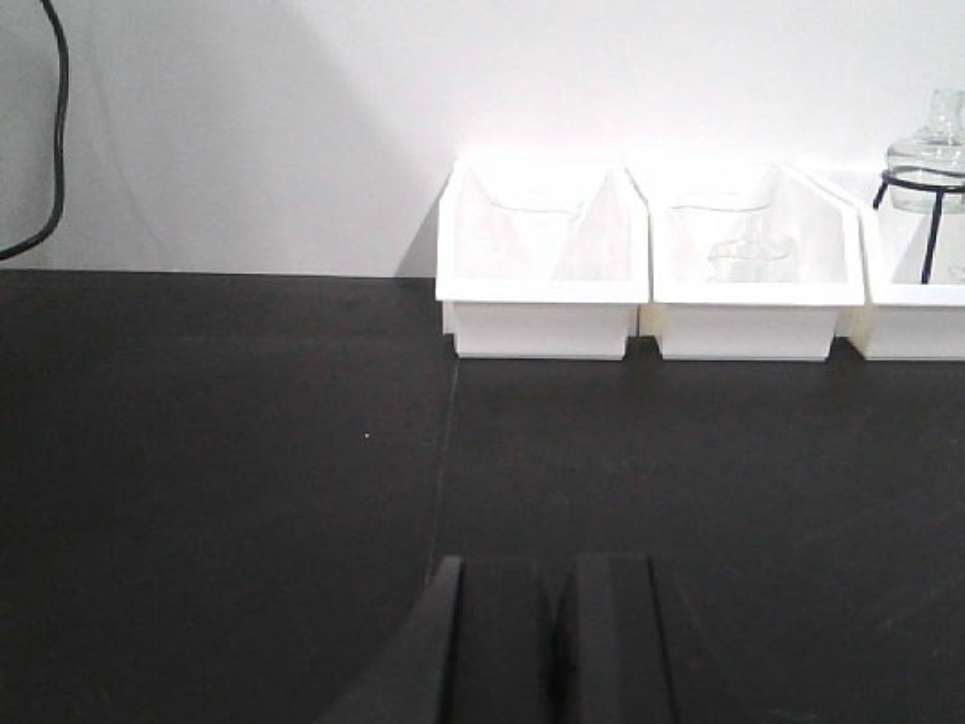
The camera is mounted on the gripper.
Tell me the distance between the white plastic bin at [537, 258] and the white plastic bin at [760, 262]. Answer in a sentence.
As the crow flies, the white plastic bin at [537, 258] to the white plastic bin at [760, 262] is 7.9 inches.

